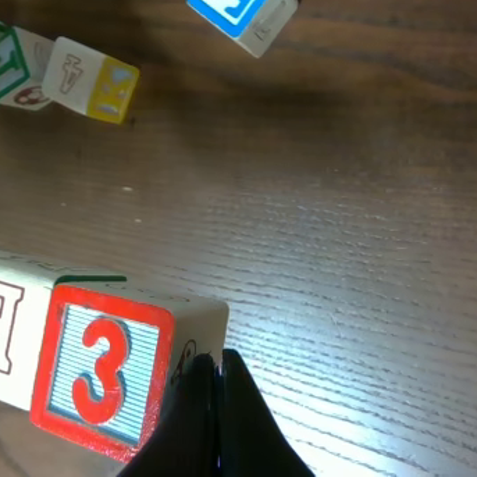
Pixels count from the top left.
Sideways move to line up with the pale block located at (91,81), please. Round it. Spell it out.
Answer: Left: two inches.
The green-faced cube located at (17,54) is the target. How far do I shift sideways and vertically to align? Round it. Spell it out.
Answer: Left: four inches, then up: two inches.
How far ahead of your fingertips is the green-faced cube located at (17,54), counting only the way the gripper faces? Round it. Spell it out.
Answer: Seven inches.
Measured only along the gripper's pointing direction, how far away from the fingertips is the pale block located at (91,81)? Round it. Spell it out.
Answer: Six inches.
